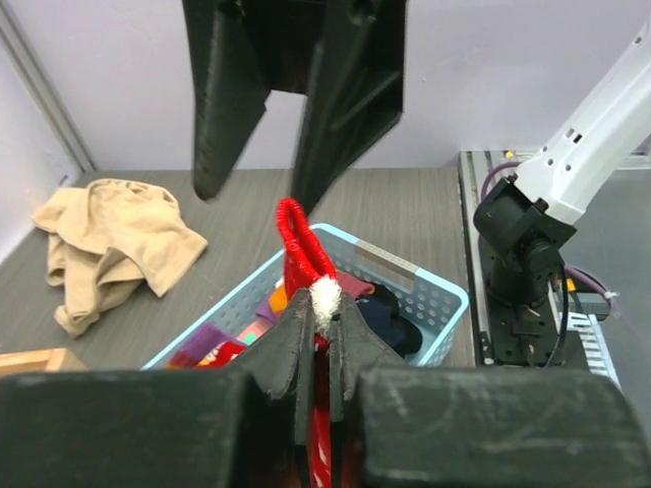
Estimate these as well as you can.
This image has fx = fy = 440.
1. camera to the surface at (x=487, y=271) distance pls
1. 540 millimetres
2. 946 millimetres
1.
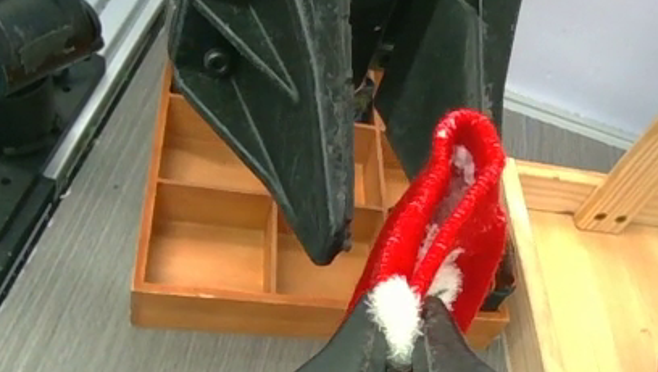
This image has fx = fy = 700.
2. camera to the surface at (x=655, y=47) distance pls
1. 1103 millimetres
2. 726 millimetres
2.
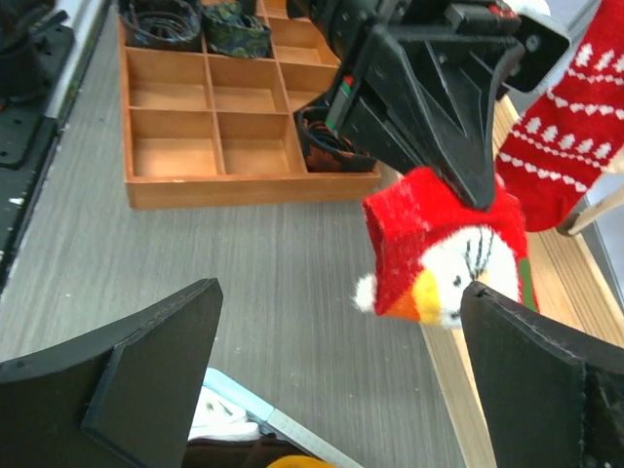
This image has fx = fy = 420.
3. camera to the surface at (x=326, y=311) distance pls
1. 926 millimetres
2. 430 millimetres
2.
